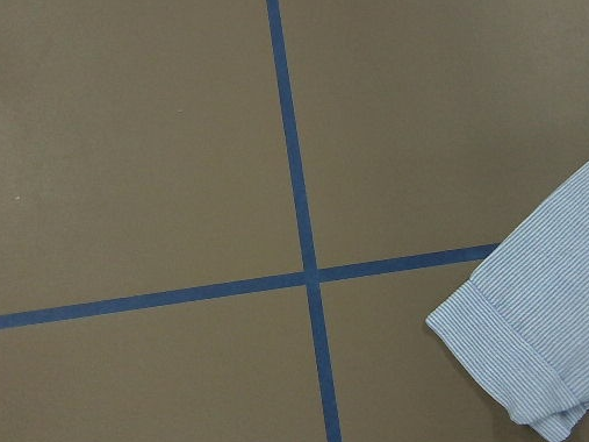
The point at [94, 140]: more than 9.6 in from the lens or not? Yes.
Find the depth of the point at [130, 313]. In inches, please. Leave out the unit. 15.7
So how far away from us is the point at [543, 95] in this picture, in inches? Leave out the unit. 16.4
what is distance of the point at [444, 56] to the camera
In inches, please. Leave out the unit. 16.9
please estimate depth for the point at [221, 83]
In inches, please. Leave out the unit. 17.2
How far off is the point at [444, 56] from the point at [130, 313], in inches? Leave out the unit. 12.4
